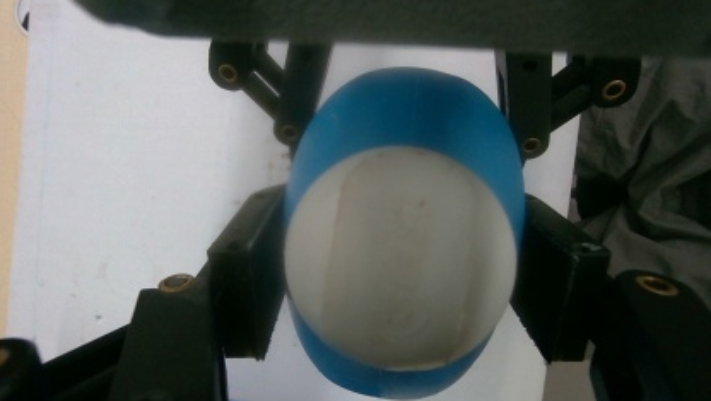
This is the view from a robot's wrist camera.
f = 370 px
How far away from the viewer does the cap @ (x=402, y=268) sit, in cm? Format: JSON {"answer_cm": 6.5}
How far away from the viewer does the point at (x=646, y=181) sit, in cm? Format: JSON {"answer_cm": 43.1}
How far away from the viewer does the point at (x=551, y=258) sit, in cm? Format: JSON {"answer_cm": 7.7}
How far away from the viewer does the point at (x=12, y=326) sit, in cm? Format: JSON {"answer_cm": 35.4}
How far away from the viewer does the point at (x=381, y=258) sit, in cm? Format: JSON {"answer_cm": 6.5}
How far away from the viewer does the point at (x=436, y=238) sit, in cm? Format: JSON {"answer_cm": 6.5}
